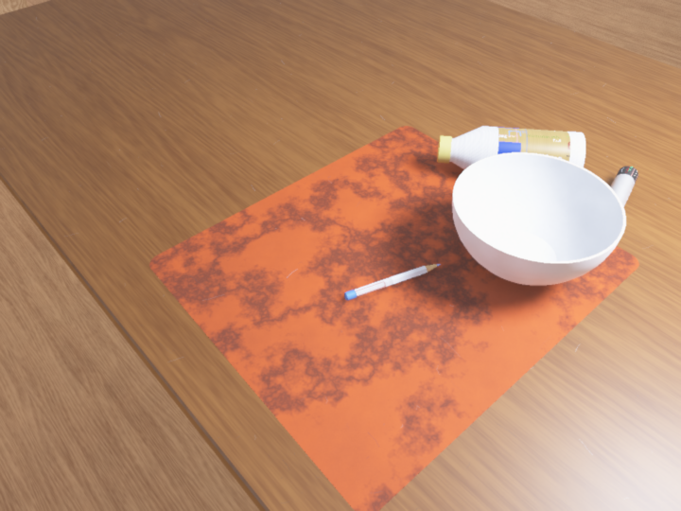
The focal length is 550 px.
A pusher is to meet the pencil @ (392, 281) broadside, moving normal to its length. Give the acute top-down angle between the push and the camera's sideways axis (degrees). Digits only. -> 67
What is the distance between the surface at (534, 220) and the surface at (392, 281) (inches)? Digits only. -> 6.6
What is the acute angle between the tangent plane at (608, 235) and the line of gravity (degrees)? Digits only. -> 19
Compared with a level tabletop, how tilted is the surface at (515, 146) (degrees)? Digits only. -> 37
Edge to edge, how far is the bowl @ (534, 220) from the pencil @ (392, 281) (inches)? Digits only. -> 1.3
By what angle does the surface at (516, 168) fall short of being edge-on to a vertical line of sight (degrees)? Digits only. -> 12
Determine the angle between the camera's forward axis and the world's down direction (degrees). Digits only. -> 44
